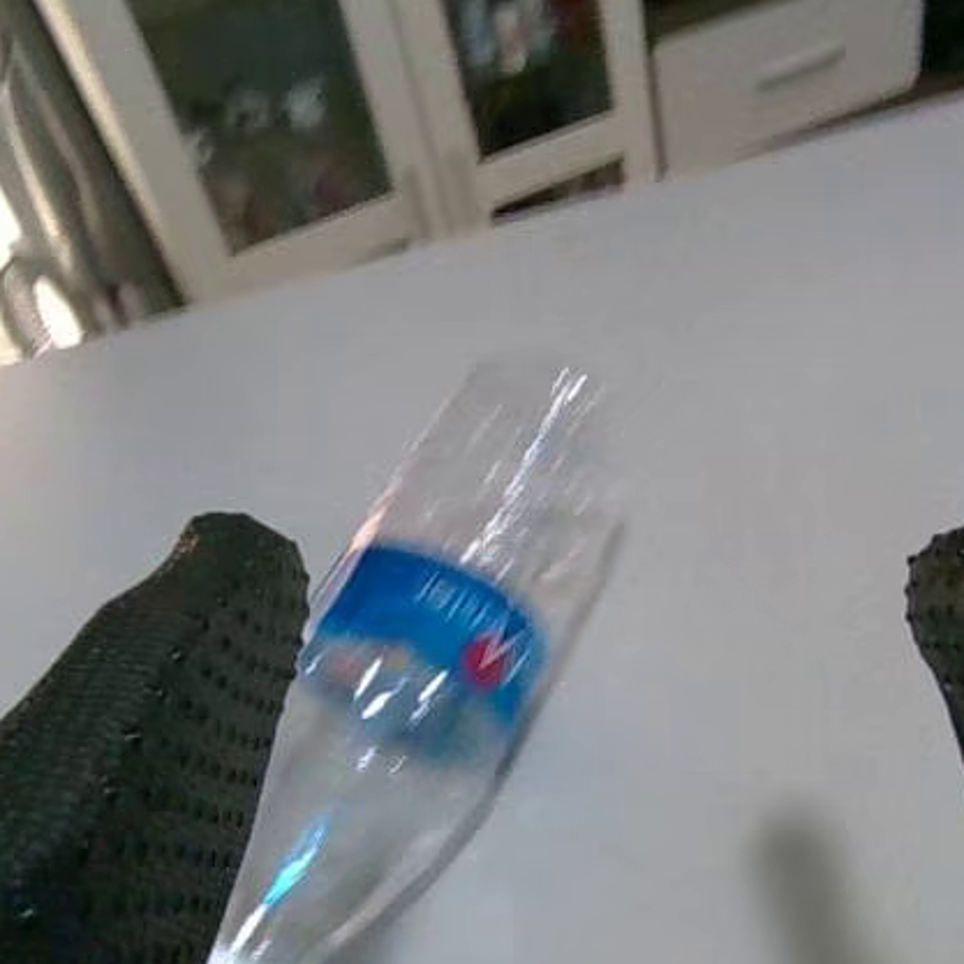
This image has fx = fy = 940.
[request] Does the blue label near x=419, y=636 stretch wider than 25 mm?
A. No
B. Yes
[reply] B
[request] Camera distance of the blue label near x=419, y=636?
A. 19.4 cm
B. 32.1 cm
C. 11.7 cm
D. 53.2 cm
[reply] A
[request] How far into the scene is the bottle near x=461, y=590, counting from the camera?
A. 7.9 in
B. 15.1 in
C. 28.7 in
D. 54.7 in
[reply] A
